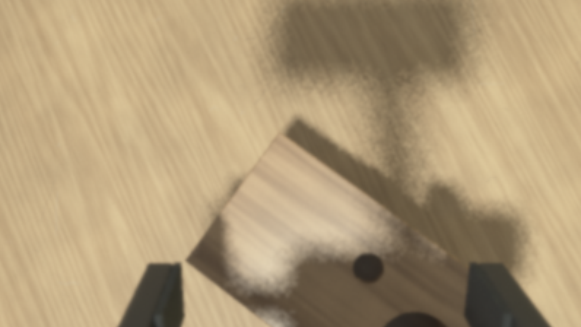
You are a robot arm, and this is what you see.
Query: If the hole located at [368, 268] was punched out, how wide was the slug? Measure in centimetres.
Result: about 1.1 cm
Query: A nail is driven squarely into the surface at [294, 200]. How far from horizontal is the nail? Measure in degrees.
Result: about 90 deg
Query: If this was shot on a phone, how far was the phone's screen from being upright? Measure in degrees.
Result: about 81 deg
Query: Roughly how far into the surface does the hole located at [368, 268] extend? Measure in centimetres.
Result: about 1.2 cm
